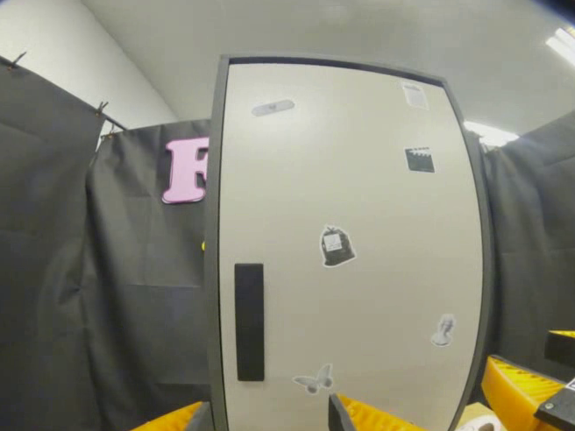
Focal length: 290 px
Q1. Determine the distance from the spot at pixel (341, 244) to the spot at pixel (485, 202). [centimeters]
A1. The vector from the spot at pixel (341, 244) to the spot at pixel (485, 202) has a length of 24.4 centimeters.

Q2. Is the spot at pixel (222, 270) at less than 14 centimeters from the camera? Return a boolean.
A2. False

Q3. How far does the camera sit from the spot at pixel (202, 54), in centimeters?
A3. The spot at pixel (202, 54) lies at roughly 216.1 centimeters from the camera.

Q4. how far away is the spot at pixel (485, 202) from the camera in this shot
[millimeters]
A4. The camera is separated from the spot at pixel (485, 202) by 344 millimeters.

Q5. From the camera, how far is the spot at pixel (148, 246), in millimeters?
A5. In this image, the depth of the spot at pixel (148, 246) is roughly 927 millimeters.

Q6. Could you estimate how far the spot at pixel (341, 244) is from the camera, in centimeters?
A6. The distance from the camera to the spot at pixel (341, 244) is 32.3 centimeters.

